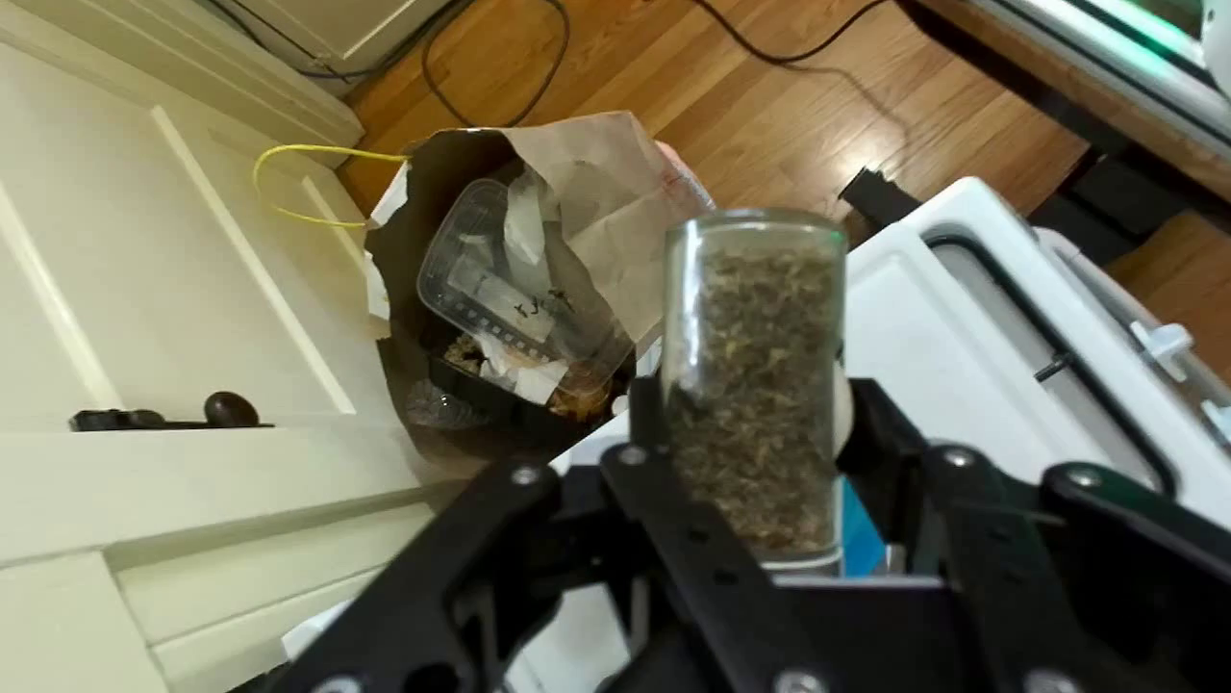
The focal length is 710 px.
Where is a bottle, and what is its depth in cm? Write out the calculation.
Location: (755, 365)
Edges: (660, 385), (832, 390)
Size in the image = √((832 − 660)² + (390 − 385)²) = 172 px
Physical size ≈ 3.7 cm
Distance = focal length × physical size / size in the image = 710 × 3.7 / 172 = 15.3 cm
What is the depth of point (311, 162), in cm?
166.1
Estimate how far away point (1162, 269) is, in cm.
110.6
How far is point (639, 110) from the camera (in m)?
1.483
